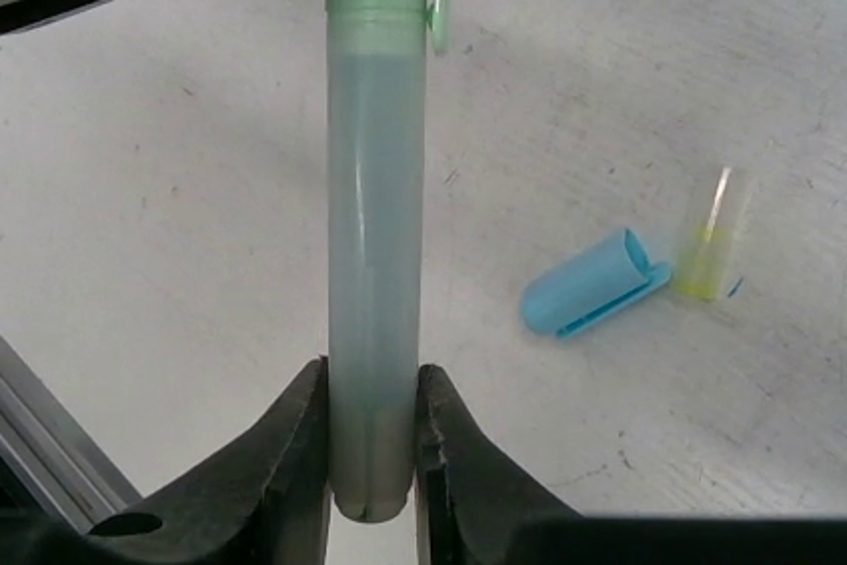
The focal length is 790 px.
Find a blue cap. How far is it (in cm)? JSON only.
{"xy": [607, 275], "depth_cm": 22.9}
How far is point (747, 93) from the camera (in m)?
0.23
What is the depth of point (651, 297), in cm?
24.2
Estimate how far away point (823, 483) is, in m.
0.22
